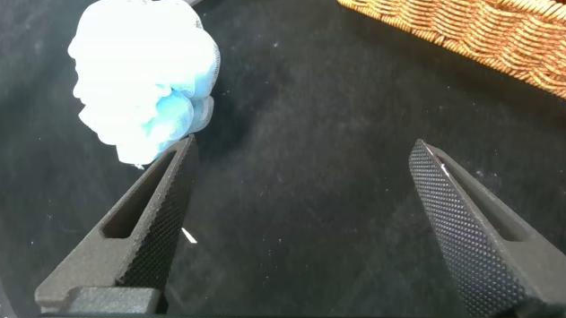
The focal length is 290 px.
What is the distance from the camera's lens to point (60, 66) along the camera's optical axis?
0.415 m

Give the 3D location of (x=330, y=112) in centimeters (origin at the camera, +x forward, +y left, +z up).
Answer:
(26.3, -4.3, 4.2)

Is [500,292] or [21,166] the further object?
[21,166]

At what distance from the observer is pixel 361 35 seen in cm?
27.9

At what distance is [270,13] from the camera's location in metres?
0.325

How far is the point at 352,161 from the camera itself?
0.795 ft

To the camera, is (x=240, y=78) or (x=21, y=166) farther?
(x=21, y=166)

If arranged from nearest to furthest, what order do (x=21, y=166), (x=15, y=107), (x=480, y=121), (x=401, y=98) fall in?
1. (x=480, y=121)
2. (x=401, y=98)
3. (x=21, y=166)
4. (x=15, y=107)

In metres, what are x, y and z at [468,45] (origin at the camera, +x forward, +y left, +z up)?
(0.234, -0.149, 0.092)

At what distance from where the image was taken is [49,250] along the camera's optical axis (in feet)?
1.024

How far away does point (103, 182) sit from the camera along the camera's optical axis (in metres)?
0.319

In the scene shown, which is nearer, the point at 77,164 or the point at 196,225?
the point at 196,225

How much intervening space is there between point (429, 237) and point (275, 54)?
0.729 ft

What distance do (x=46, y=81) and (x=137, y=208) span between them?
0.456m

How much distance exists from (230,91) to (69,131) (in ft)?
0.740

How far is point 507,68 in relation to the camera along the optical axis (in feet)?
0.736

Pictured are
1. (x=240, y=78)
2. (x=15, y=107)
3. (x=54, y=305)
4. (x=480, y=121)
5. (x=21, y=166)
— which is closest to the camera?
(x=54, y=305)

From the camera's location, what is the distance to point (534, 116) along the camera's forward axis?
21.2 cm

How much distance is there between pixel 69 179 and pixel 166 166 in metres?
0.311

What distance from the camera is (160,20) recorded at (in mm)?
236

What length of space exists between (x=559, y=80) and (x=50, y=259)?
48.3 centimetres

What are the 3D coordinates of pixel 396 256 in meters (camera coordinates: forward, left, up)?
(0.210, -0.083, -0.071)

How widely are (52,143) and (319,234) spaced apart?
35.8 cm
